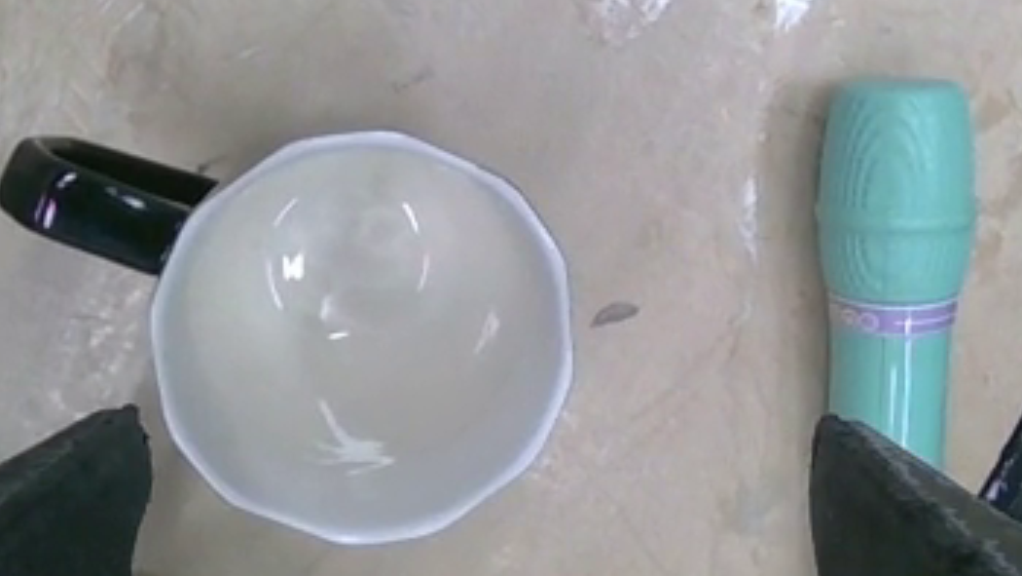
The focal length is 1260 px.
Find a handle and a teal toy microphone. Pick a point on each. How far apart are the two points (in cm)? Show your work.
Handle: pixel (100, 200), depth ≈ 24.3 cm
Teal toy microphone: pixel (900, 121), depth ≈ 34.1 cm
Gap across the image ≈ 18.5 cm
Depth gap = 34.1 - 24.3 = 9.8 cm
Distance = √(gap across the image² + depth gap²) = √(18.5² + 9.8²) = 20.9 cm
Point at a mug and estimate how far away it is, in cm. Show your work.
Position in the image: (331, 223)
Edge pixels: (282, 151), (289, 526)
Span in pixels = √((289 - 282)² + (526 - 151)²) = 375 px
Real span ≈ 7.4 cm
Distance from the camera = focal length × real span / span in pixels = 1260 × 7.4 / 375 = 24.9 cm
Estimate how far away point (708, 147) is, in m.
0.374
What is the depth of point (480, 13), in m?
0.354
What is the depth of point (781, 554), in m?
0.400
